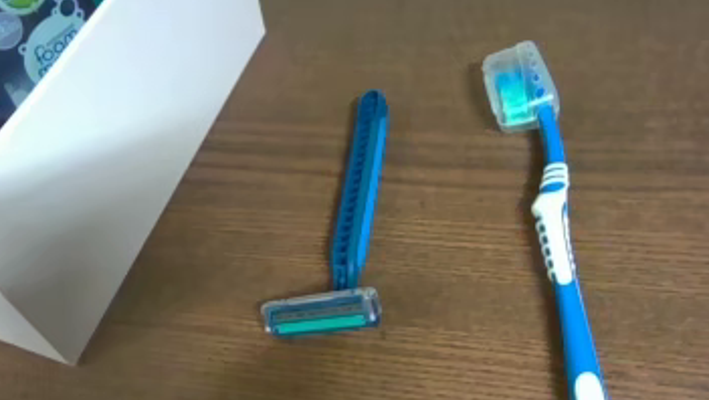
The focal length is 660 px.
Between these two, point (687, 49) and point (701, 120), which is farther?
point (687, 49)

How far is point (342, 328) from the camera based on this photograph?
22.2 centimetres

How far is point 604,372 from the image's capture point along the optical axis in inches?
8.45

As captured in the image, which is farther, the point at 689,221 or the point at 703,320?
the point at 689,221

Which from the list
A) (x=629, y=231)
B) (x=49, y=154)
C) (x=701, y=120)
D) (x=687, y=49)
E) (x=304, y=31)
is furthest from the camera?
(x=304, y=31)

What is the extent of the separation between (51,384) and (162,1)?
0.470ft

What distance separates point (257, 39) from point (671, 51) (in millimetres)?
183

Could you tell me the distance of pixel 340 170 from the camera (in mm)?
271

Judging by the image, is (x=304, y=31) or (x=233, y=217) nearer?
(x=233, y=217)

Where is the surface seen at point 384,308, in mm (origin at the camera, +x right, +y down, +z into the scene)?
(10, 38, 232)

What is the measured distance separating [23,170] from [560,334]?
0.174 m

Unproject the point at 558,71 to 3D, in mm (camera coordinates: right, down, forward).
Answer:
(85, -55, 297)

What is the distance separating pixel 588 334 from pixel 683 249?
0.054 m

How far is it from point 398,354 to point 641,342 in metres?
0.075

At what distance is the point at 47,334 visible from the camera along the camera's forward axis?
0.673 feet

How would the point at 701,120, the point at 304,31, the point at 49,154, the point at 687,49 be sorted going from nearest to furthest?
the point at 49,154, the point at 701,120, the point at 687,49, the point at 304,31

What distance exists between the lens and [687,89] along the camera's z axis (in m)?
0.285

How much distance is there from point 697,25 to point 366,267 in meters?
0.186

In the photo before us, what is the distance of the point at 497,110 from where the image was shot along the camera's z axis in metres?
0.275

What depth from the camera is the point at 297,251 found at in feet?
0.815

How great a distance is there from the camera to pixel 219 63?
287 millimetres

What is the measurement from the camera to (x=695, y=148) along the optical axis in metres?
0.266

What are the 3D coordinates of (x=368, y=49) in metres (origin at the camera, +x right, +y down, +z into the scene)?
(0.005, -0.071, 0.316)
